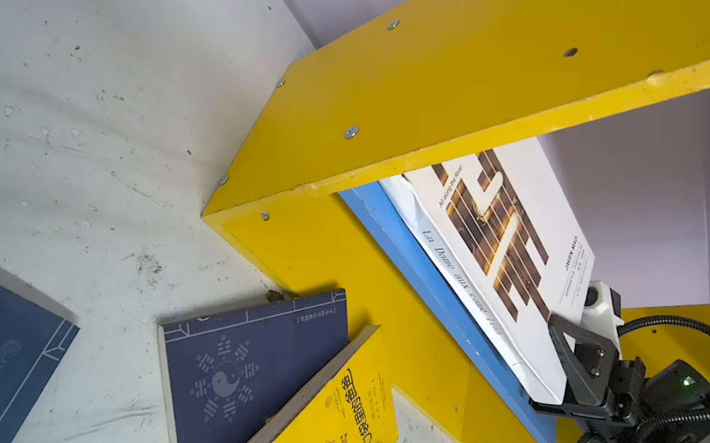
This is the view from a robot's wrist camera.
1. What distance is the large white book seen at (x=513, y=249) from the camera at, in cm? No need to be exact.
36 cm
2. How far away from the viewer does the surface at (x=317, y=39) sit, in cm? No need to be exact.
53 cm
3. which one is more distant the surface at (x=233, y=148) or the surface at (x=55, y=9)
the surface at (x=233, y=148)
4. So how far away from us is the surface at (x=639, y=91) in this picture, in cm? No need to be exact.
17 cm
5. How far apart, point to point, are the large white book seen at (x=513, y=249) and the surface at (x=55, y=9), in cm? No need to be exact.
37 cm
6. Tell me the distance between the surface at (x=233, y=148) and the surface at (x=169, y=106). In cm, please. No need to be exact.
6 cm
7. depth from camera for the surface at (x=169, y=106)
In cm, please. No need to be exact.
33 cm
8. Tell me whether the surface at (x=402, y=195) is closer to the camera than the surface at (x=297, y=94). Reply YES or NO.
YES
